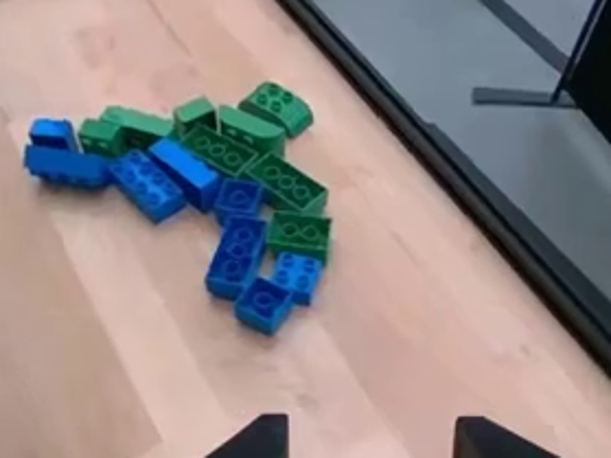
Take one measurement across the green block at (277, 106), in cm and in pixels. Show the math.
Real size ≈ 5.8 cm
Opposite edges: (252, 92), (309, 125)
Size in the image = √((309 - 252)² + (125 - 92)²) = 66 px
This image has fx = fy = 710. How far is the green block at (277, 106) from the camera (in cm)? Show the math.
Depth = focal length · real size / size in the image = 710 · 5.8 / 66 = 62.4 cm
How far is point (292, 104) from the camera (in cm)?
63.1
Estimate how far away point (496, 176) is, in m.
1.80
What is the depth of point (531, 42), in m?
2.10
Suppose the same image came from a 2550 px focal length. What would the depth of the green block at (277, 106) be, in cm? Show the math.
Depth = focal length · real size / size in the image = 2550 · 5.8 / 66 = 224.1 cm
